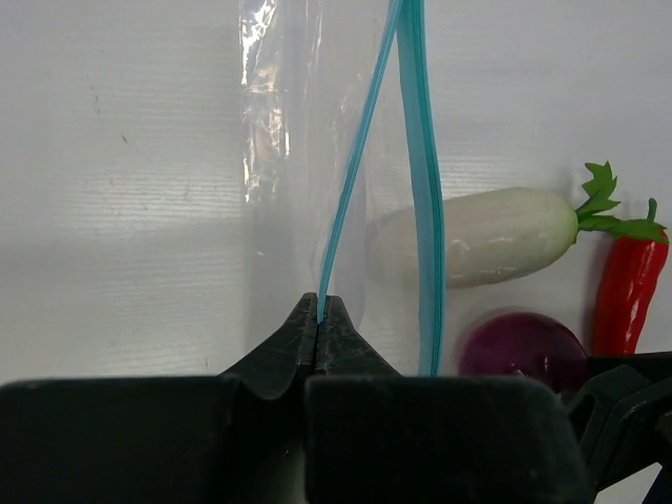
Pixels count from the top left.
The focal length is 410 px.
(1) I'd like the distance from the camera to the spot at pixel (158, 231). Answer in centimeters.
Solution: 26.3 centimeters from the camera.
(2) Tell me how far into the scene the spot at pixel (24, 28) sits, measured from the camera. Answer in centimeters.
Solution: Close to 24.3 centimeters.
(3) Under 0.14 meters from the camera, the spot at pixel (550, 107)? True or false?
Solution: False.
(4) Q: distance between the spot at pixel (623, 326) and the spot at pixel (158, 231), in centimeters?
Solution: Best guess: 32.4 centimeters.
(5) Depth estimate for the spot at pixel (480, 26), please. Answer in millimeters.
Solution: Somewhere near 278 millimeters.
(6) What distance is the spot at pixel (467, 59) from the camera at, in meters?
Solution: That's 0.279 meters.
